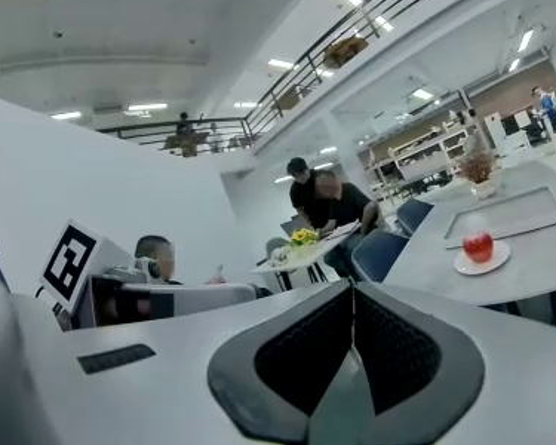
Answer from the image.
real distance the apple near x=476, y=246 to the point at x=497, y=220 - 0.28 m
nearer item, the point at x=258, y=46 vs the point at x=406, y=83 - the point at x=406, y=83
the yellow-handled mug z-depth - no yellow-handled mug visible
